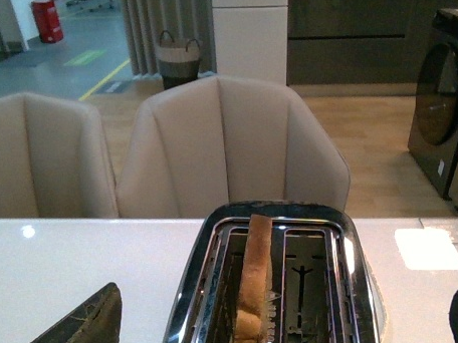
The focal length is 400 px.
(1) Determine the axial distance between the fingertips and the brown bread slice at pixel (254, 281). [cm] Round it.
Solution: 15
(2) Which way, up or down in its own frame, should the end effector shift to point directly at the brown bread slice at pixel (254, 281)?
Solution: down
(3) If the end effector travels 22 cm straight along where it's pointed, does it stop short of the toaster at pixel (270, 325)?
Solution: nope
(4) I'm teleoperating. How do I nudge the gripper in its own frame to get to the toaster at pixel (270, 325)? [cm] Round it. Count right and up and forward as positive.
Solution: 1, -15, 14
